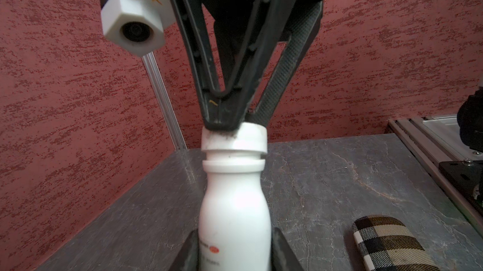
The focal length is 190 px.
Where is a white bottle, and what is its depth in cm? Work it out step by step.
Position in the image: (233, 215)
Opposite edges: (199, 212), (268, 212)
Size in the image = 268 - 199 = 69 px
True size: about 3.0 cm
Distance = focal length * true size / size in the image = 190 * 3.0 / 69 = 8.3 cm
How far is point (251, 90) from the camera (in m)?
0.074
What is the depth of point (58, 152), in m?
0.450
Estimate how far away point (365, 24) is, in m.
0.472
